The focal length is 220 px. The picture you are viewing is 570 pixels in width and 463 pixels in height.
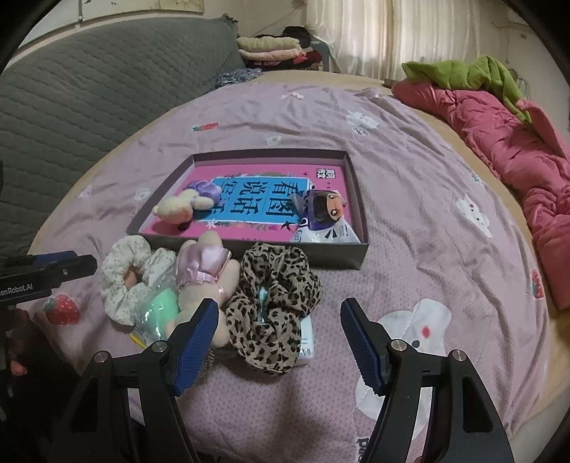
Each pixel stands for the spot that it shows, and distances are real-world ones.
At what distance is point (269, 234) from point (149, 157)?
425 mm

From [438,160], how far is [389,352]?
505 mm

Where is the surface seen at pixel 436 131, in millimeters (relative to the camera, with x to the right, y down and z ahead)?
(534, -389, 542)

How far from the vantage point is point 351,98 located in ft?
2.20

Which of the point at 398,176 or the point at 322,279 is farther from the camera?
the point at 398,176

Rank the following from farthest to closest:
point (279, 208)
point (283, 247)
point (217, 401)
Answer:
point (279, 208)
point (283, 247)
point (217, 401)

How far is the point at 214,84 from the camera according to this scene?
3.499 feet

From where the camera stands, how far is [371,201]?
0.30 metres

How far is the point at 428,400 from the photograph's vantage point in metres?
0.13

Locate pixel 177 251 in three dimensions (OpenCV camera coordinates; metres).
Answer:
(-0.128, 0.009, 0.250)

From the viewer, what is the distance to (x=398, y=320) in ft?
0.61

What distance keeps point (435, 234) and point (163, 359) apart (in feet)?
1.08

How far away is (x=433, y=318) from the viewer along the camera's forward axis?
179 millimetres

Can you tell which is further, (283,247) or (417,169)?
(417,169)

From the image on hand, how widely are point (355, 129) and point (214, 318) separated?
0.53 meters

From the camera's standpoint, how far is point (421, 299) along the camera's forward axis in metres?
0.20

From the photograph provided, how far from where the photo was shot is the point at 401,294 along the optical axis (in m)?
0.20

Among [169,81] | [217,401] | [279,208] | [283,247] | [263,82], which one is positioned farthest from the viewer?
[263,82]

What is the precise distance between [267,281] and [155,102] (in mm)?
985

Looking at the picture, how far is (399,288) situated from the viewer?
0.21m

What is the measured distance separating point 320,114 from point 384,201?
15.29 inches

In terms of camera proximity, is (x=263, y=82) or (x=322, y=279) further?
(x=263, y=82)

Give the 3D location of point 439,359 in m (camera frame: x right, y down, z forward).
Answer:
(0.064, 0.047, 0.063)
